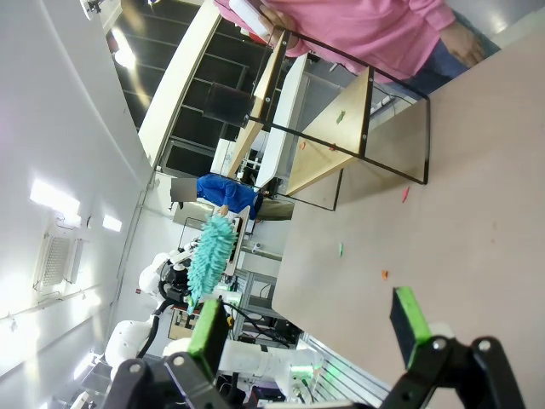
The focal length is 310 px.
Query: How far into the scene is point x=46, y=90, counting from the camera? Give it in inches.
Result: 67.6 in
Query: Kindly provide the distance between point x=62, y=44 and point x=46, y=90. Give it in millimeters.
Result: 357 mm
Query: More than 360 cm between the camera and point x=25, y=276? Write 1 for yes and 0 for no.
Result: 0
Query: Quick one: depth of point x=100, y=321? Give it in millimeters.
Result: 4653 mm
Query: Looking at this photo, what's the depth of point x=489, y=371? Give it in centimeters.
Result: 6.8 cm
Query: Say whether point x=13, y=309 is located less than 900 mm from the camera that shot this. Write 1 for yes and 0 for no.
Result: 0
